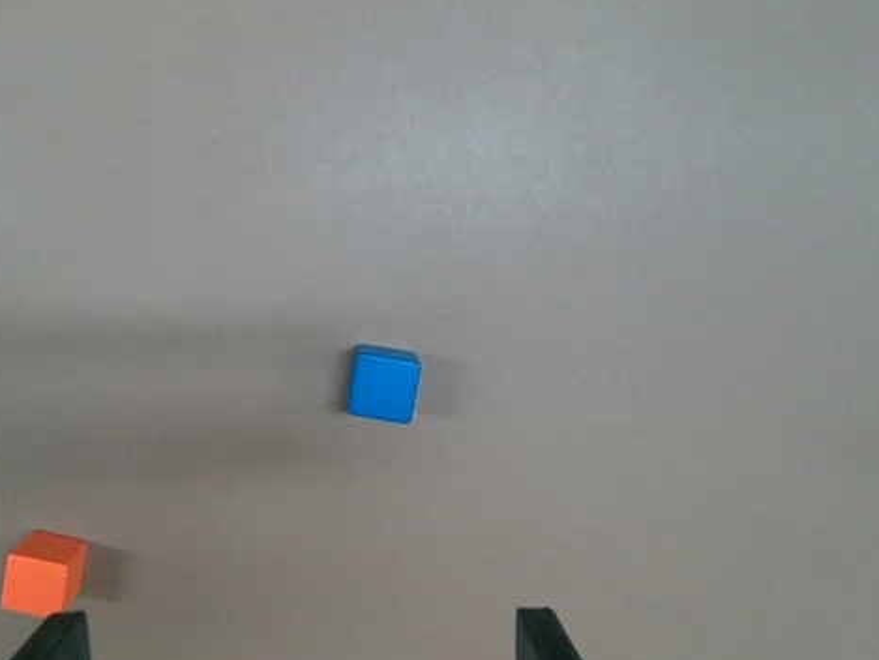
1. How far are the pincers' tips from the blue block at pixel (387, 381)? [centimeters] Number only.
40.0
